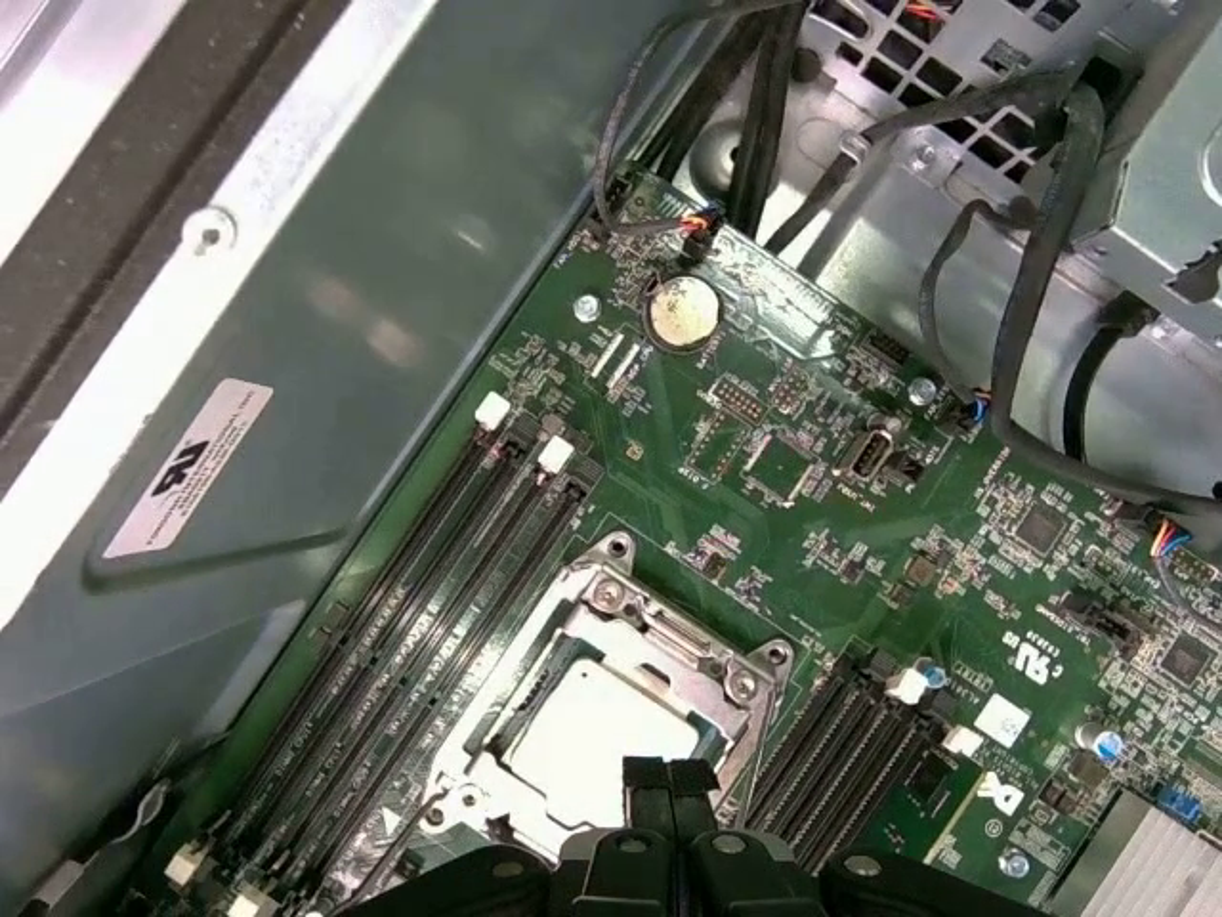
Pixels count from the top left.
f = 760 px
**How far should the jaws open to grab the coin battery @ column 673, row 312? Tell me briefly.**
roughly 2.2 centimetres

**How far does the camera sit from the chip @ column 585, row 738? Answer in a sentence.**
The camera is 21.0 centimetres from the chip @ column 585, row 738.

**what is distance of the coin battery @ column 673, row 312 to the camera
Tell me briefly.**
Approximately 21.4 centimetres.

